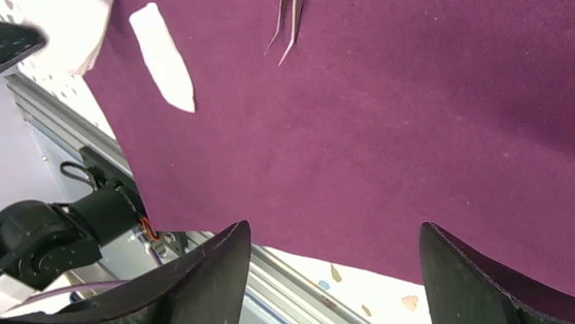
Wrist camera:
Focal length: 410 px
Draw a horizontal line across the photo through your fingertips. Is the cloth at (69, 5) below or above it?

The cloth at (69, 5) appears above the fingertips in the photo.

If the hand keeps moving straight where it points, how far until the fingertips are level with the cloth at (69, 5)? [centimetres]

Roughly 19.8 cm.

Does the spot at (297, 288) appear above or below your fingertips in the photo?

The spot at (297, 288) appears below the fingertips in the photo.

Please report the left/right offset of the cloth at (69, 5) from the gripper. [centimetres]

I'd say 19.0 cm left.

